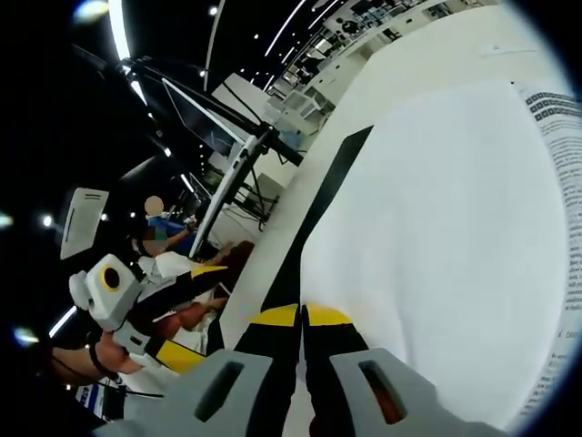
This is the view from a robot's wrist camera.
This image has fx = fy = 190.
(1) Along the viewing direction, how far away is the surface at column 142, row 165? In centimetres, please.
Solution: 110.3 cm
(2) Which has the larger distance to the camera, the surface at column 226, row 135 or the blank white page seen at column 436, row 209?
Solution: The surface at column 226, row 135
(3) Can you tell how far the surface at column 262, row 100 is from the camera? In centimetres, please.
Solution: 366.4 cm
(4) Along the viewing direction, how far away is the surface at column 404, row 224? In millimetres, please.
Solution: 133 mm
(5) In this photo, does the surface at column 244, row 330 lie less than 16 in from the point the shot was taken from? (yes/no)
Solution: Yes
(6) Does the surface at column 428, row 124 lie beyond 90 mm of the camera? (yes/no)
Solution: Yes
